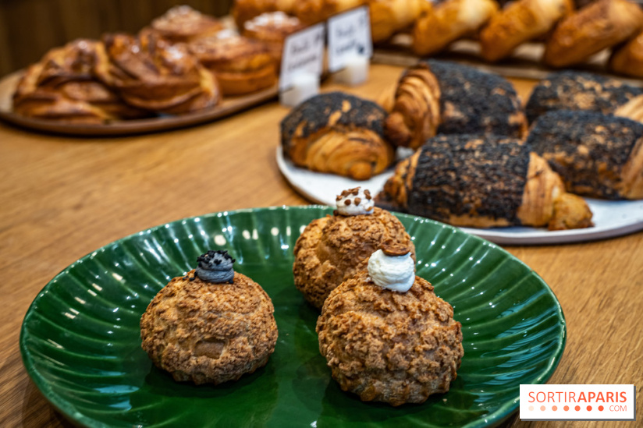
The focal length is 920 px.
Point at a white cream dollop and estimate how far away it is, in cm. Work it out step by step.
Position in the image: (392, 270)
Edge pixels: (368, 263), (414, 279)
Span in the image = sqrt((414 - 368)^2 + (279 - 263)^2) = 49 px
Physical span ≈ 2.5 cm
Depth = focal length * physical span / span in the image = 920 * 2.5 / 49 = 46.9 cm
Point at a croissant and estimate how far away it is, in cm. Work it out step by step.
Position in the image: (483, 185)
Edge pixels: (394, 175), (586, 204)
Span in the image = sqrt((586 - 394)^2 + (204 - 175)^2) = 194 px
Physical span ≈ 13.1 cm
Depth = focal length * physical span / span in the image = 920 * 13.1 / 194 = 62.1 cm
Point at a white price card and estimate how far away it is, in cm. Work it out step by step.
Position in the image: (302, 54)
Edge pixels: (280, 90), (321, 23)
Span in the image = sqrt((321 - 280)^2 + (90 - 23)^2) = 79 px
Physical span ≈ 7.2 cm
Depth = focal length * physical span / span in the image = 920 * 7.2 / 79 = 83.8 cm
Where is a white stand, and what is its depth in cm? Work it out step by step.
Position in the image: (300, 89)
Edge pixels: (282, 104), (317, 76)
Span in the image = sqrt((317 - 282)^2 + (104 - 76)^2) = 45 px
Physical span ≈ 4.2 cm
Depth = focal length * physical span / span in the image = 920 * 4.2 / 45 = 85.9 cm
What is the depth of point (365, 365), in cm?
46.4
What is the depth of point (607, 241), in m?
0.618
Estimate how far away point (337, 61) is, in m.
0.900
